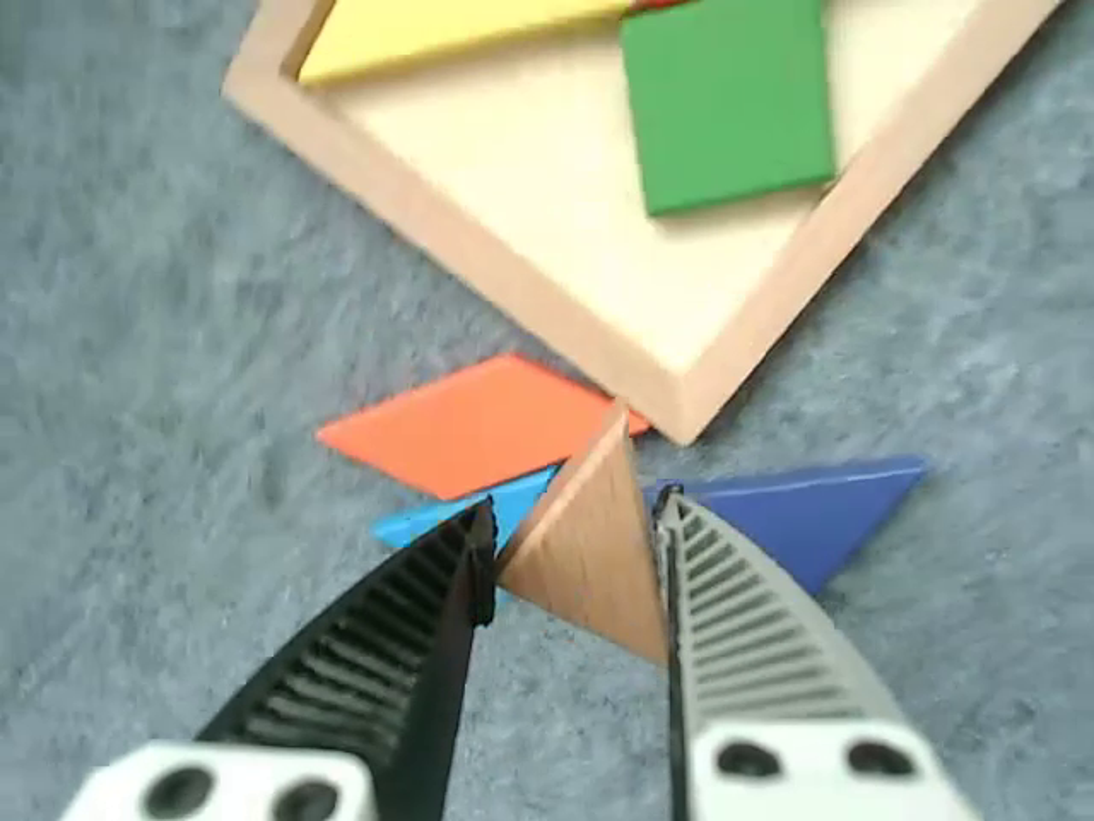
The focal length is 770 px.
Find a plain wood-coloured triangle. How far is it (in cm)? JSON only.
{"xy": [590, 546], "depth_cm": 11.8}
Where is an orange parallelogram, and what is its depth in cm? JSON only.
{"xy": [477, 426], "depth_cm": 16.7}
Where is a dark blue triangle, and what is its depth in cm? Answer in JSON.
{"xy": [794, 513], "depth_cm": 16.1}
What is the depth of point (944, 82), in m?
0.14
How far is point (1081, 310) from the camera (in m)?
0.15
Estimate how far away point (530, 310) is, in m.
0.16
